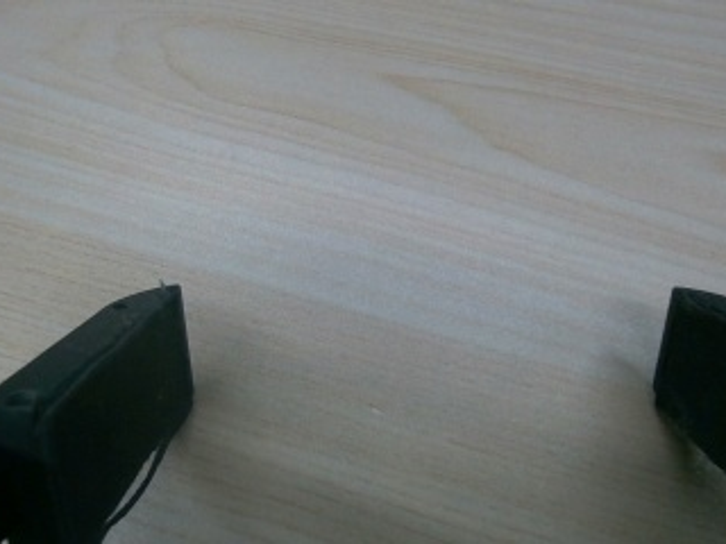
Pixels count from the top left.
[request] Estimate the distance between the camera and the spot at (305, 171). Roughly is fine. Say it as you would aloud.
[reply] Twelve centimetres
[request] Which is more close to camera, the spot at (482, 53) or the spot at (595, 411)?
[reply] The spot at (595, 411)
[request] For this image, determine the depth of the spot at (282, 304). Roughly is fine. Say it as you would aloud.
[reply] Eleven centimetres
[request] closest to cam between the spot at (107, 155) and the spot at (248, 447)?
[reply] The spot at (248, 447)
